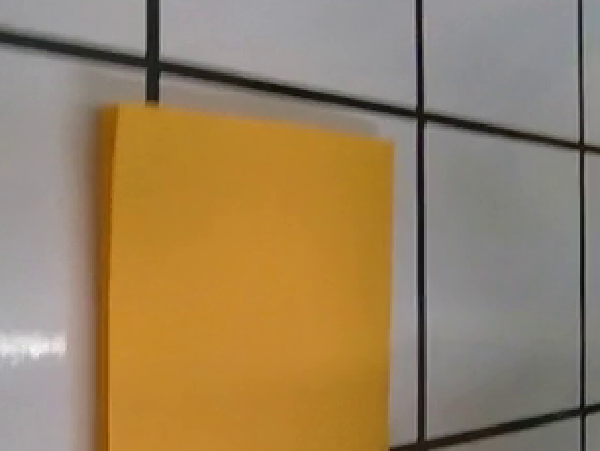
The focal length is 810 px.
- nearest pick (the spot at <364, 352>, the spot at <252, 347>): The spot at <252, 347>
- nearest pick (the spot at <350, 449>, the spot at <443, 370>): The spot at <350, 449>
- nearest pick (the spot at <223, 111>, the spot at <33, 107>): The spot at <33, 107>
